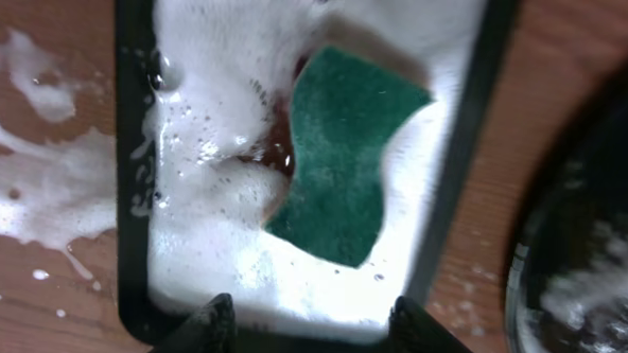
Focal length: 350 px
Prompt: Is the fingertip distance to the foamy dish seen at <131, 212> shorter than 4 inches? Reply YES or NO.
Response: NO

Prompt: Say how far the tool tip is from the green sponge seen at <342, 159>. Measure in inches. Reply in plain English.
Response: Measured at the fingertips, my distance to the green sponge seen at <342, 159> is 4.4 inches.

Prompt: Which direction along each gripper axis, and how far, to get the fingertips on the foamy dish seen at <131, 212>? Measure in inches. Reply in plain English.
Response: The hand-frame displacement from the fingertips to the foamy dish seen at <131, 212> is 4.5 inches to the left, 1.3 inches down and 4.5 inches forward.

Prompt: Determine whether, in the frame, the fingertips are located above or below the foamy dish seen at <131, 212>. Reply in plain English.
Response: In the frame, the fingertips are below the foamy dish seen at <131, 212>.

